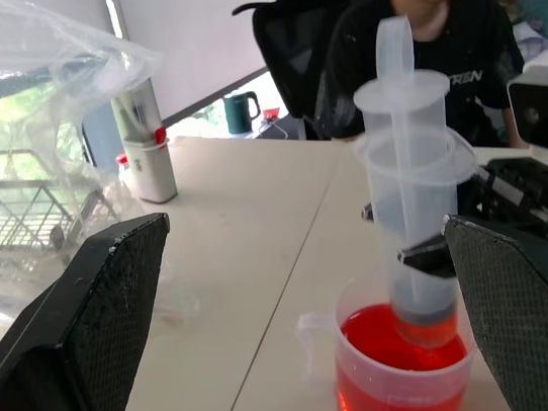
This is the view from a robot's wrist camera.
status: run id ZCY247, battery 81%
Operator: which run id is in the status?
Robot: ZCY247
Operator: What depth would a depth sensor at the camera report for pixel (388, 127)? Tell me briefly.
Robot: About 17.3 centimeters.
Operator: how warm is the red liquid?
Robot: Can't tell its temperature from a photo.
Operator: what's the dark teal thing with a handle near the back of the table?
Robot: It looks like a mug.
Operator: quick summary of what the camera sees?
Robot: A large clear syringe is held upright with its lower end in a clear cup of red liquid on a pale table, with black gripper fingers at the edges, a plastic bag on the left and a person in a black shirt behind.
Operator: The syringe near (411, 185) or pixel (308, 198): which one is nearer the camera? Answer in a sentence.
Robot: It's the syringe near (411, 185).
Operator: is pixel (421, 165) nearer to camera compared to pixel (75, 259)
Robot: no
